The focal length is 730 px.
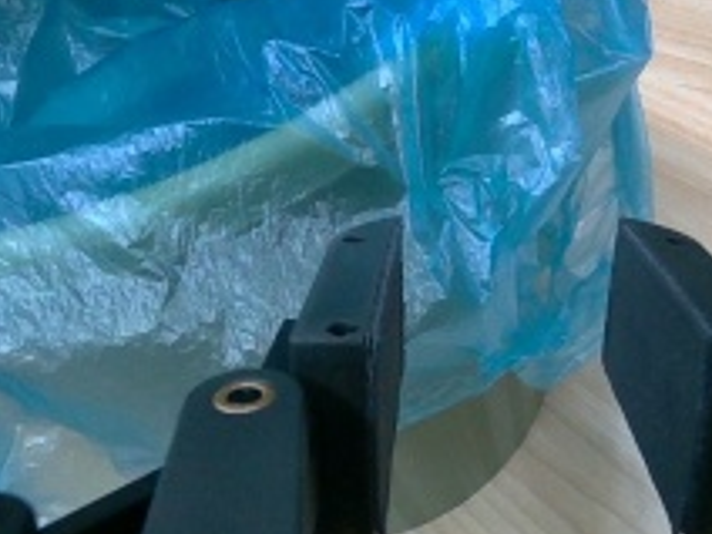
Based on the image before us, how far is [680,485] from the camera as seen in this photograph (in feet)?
0.252

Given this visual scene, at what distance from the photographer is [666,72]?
39.1 centimetres

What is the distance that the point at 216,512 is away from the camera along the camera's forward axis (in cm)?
5.5

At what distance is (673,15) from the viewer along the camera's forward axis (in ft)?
1.384

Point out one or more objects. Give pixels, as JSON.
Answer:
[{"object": "round pale bin", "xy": [230, 206]}]

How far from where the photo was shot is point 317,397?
0.072m

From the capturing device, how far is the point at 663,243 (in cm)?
9.2

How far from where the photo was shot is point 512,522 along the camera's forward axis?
264mm

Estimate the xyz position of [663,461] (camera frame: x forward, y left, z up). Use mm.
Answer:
(82, -36, -23)

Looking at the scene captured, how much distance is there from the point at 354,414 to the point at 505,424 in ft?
0.684

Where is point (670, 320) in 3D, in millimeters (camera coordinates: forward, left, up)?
(80, -36, -6)

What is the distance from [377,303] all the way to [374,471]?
17mm

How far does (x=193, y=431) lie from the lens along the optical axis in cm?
6.4

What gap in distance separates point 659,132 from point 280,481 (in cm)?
35.8
